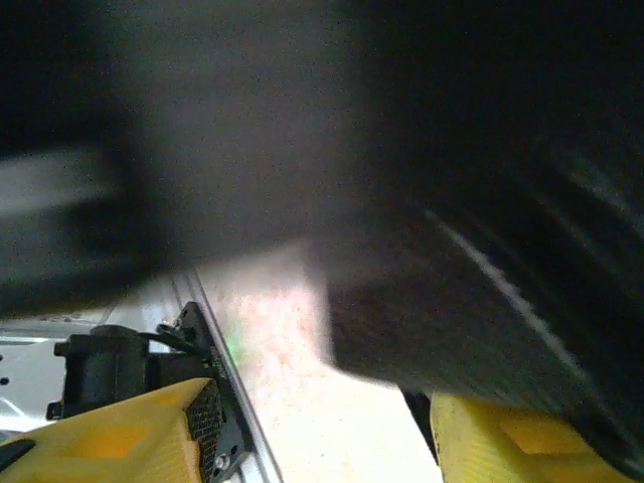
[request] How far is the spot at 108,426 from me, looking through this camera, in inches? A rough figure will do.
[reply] 3 inches.
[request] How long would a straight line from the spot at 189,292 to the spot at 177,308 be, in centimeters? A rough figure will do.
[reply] 3 centimeters.
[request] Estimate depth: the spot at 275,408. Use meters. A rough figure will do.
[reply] 0.35 meters.
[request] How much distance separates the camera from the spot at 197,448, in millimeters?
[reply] 80 millimeters.
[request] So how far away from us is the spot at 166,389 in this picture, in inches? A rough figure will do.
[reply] 3 inches.
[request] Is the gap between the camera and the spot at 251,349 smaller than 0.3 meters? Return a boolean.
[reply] False
